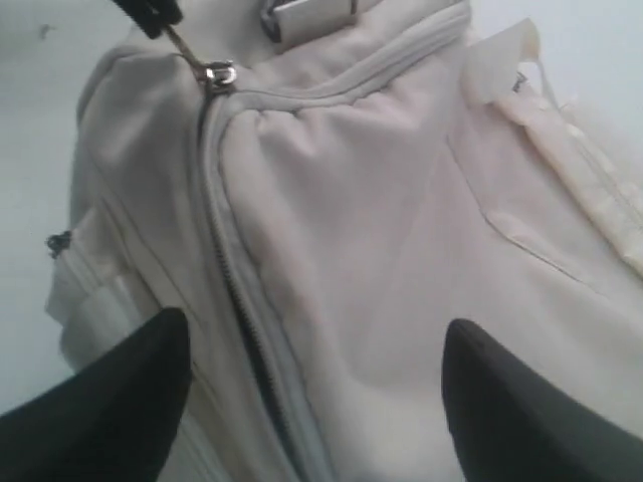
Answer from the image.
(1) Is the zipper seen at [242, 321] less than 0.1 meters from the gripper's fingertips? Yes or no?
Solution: yes
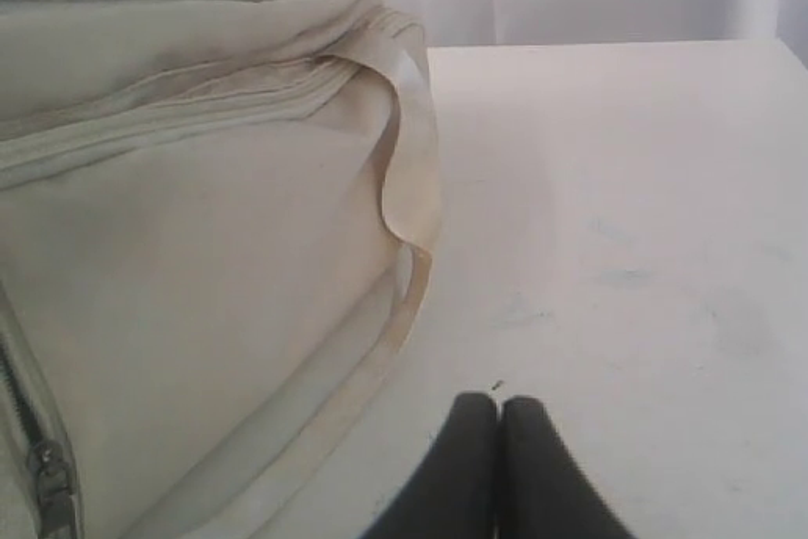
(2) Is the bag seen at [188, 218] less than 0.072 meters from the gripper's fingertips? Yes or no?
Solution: no
